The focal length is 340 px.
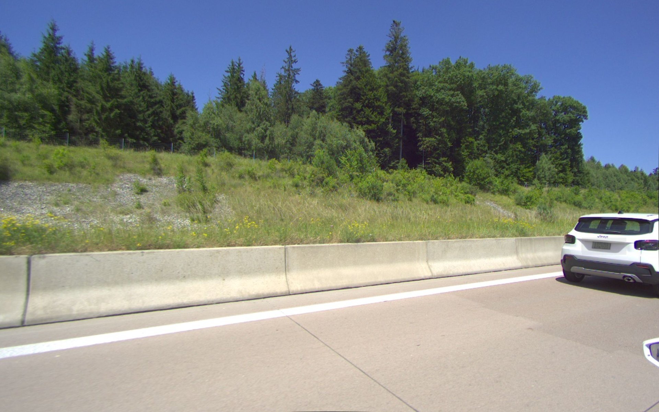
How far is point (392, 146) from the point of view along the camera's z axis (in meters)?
71.3

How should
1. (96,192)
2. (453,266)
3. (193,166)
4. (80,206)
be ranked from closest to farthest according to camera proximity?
(453,266), (80,206), (96,192), (193,166)

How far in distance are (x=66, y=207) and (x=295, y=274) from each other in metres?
26.7

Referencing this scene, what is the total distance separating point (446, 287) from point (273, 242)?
3.39m

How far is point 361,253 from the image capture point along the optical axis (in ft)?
22.7

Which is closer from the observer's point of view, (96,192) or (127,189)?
(96,192)

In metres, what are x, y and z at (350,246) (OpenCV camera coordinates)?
(0.37, 0.73, 6.80)

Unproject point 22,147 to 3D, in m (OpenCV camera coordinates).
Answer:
(-28.70, -5.40, 31.34)

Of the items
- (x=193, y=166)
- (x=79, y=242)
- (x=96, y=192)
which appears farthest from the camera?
(x=193, y=166)

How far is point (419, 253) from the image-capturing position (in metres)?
7.76

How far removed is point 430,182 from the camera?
5653 centimetres

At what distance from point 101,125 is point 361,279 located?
43.5 m

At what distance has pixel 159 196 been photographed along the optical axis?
29.9 meters

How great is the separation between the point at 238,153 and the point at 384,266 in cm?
4368

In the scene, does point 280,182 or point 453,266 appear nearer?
point 453,266

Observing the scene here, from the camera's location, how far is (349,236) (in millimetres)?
7014

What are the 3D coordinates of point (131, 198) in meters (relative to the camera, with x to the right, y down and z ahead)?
(-16.89, -0.76, 28.44)

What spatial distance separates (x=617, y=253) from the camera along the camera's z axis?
5271mm

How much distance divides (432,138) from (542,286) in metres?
67.2

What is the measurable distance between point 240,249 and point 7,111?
43412 mm

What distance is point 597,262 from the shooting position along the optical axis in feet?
16.5

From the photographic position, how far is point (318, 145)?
5360 cm
